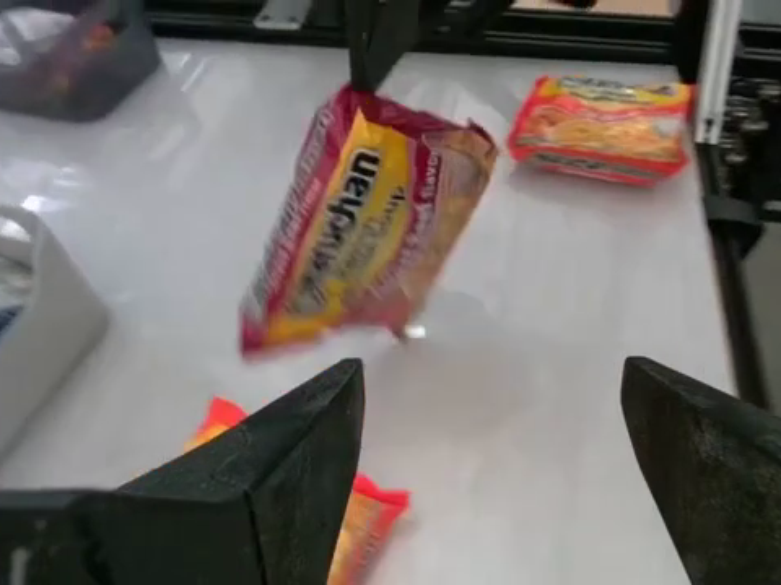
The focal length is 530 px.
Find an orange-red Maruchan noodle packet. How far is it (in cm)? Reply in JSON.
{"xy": [597, 129], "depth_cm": 40.8}
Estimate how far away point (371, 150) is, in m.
0.192
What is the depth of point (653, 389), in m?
0.093
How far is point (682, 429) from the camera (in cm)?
8.4
